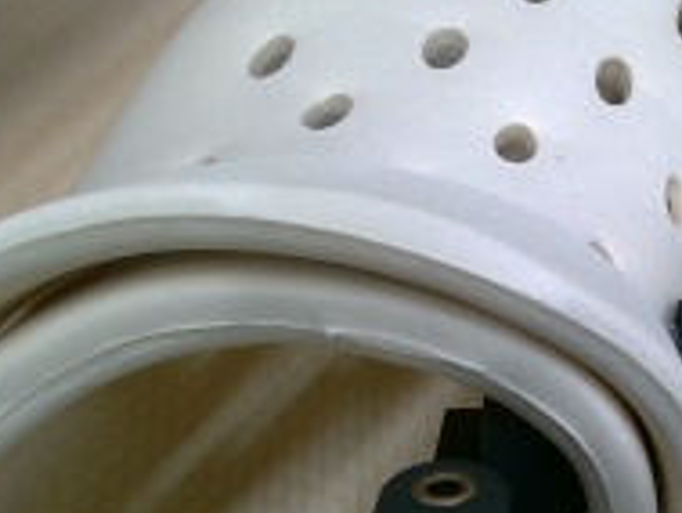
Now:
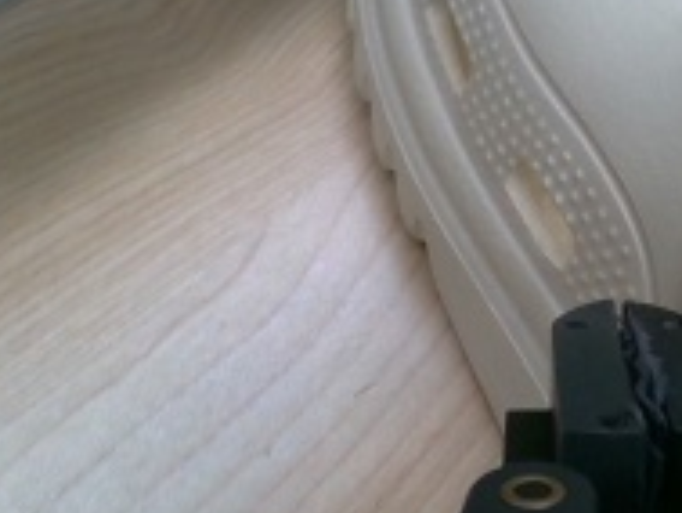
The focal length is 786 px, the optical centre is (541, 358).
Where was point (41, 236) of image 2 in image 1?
out of view
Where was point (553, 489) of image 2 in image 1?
on the gripper
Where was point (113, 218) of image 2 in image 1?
out of view
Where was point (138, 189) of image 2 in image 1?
out of view
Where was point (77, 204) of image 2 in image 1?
out of view
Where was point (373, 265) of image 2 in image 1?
out of view
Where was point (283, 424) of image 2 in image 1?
out of view
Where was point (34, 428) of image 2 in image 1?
out of view
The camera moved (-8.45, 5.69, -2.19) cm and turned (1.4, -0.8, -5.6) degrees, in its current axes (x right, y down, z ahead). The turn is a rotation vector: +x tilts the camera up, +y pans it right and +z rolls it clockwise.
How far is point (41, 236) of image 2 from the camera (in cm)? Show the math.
In image 1: out of view, so can't triangulate
Estimated depth ≈ 13.7 cm
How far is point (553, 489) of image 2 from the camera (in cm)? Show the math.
In image 1: it moves with the camera, so can't triangulate
Estimated depth ≈ 7.6 cm
